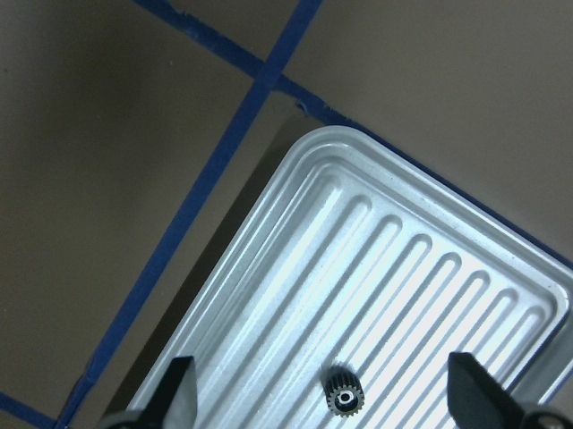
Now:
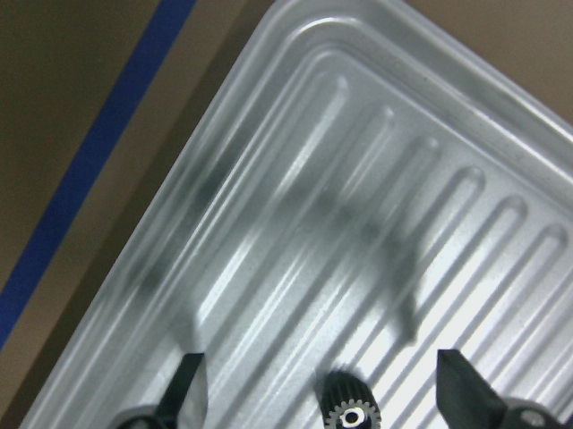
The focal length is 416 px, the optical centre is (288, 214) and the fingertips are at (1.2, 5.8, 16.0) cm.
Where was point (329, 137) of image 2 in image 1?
[329, 215]
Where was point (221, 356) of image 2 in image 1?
[259, 355]
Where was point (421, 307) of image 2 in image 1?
[391, 325]
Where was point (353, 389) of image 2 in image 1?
[346, 378]
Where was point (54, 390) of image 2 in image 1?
[155, 373]
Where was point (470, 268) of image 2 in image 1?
[425, 299]
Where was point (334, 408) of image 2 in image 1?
[333, 391]
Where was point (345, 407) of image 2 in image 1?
[340, 390]
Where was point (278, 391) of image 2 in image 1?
[296, 380]
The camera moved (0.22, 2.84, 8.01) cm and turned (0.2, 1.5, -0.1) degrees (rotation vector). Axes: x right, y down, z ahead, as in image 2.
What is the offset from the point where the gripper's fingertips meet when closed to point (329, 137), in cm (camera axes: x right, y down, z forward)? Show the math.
Match in image 1: (329, 215)
Lens distortion: small
Without the rotation = (329, 215) rotated by (-0.2, -1.5, 0.1) degrees = (318, 217)
Disparity in y = 217 - 137 = 80 px
Pixels from centre = 217 - 214 = 3 px
Depth = (focal length · move down - pixels from centre · move ahead) / disparity = (416 · 2.84 - 3 · 8.01) / 80 = (1181.44 - 24.03) / 80 = 1157.41 / 80 = 14.5 cm
Right of the camera = (x - centre x) · depth / focal length = (329 - 288) · 14.5 / 416 = 1.4 cm
Down from the camera = (y - centre y) · depth / focal length = (137 - 214) · 14.5 / 416 = -2.7 cm
From the fingertips = (right, down, depth) - fingertips = (1.4, -2.7, 14.5) - (1.2, 5.8, 16.0) = (0.2, -8.5, -1.5) cm
If I closed now, would that point be between the fingertips? no
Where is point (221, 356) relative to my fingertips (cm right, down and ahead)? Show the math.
Match in image 1: (259, 355)
Lens distortion: small
Without the rotation = (259, 355) rotated by (-0.2, -1.5, 0.1) degrees = (248, 357)
Disparity in x = 248 - 221 = 27 px
Pixels from centre = 248 - 288 = -40 px
Depth = (focal length · move right - pixels from centre · move ahead) / disparity = (416 · 0.22 - (-40) · 8.01) / 27 = (91.52 - (-320.4)) / 27 = 411.92 / 27 = 15.3 cm
Right of the camera = (x - centre x) · depth / focal length = (221 - 288) · 15.3 / 416 = -2.5 cm
Down from the camera = (y - centre y) · depth / focal length = (356 - 214) · 15.3 / 416 = 5.2 cm
From the fingertips = (right, down, depth) - fingertips = (-2.5, 5.2, 15.3) - (1.2, 5.8, 16.0) = (-3.7, -0.6, -0.7) cm
If I closed now, would that point be between the fingertips? maybe
